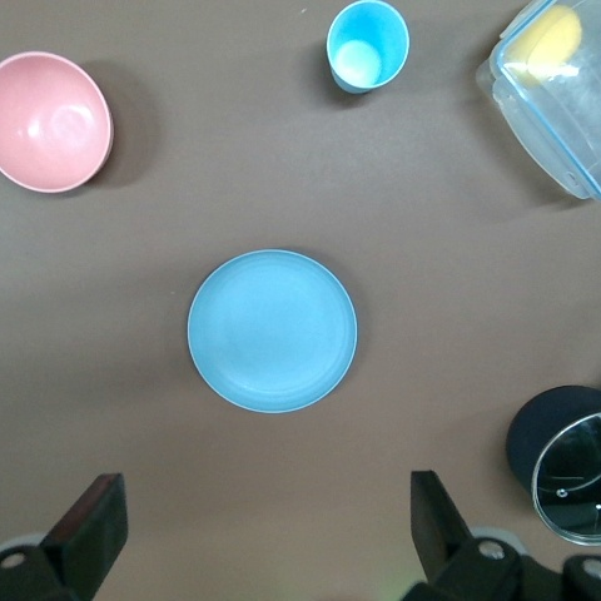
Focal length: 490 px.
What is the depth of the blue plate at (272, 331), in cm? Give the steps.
Physical span ≈ 20.1 cm
Opposite edges: (187, 331), (357, 331)
Apparent span = 357 − 187 = 170 px
Distance = focal length × physical span ÷ apparent span = 490 × 20.1 ÷ 170 = 57.9 cm
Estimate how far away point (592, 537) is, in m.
0.57
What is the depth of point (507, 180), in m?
0.55
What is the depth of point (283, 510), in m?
0.64
